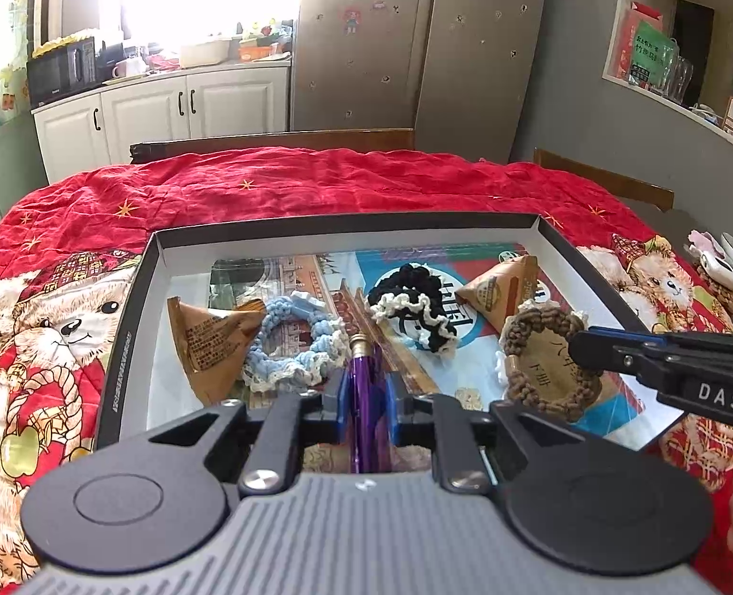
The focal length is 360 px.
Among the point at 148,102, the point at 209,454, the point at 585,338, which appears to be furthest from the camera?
the point at 148,102

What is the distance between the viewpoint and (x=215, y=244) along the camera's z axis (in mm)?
230

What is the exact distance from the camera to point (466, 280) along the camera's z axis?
258mm

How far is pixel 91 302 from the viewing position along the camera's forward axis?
205mm

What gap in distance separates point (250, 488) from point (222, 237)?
20.6cm

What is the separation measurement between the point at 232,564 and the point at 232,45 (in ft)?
6.137

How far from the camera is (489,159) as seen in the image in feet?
4.406

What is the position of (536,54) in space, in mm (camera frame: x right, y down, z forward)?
(718, -1020, 1102)

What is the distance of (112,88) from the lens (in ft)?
3.501

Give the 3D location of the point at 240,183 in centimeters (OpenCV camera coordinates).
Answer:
(-13.1, -11.9, 33.9)

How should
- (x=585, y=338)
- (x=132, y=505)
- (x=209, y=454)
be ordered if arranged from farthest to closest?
(x=585, y=338)
(x=209, y=454)
(x=132, y=505)

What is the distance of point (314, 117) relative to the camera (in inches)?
44.16

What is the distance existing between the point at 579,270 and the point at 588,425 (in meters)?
0.134

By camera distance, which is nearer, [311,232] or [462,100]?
[311,232]

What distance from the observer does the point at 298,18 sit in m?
0.861

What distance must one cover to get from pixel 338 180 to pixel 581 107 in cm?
116.3

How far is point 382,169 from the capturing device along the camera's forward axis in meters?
0.401

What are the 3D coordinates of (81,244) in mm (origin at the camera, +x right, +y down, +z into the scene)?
(-273, -50, 254)

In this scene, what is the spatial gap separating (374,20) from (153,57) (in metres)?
1.117

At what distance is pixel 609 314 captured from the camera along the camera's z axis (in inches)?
8.80

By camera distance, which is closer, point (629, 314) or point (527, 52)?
point (629, 314)

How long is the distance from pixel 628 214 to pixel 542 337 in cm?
37.9

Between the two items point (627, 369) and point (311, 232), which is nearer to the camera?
point (627, 369)
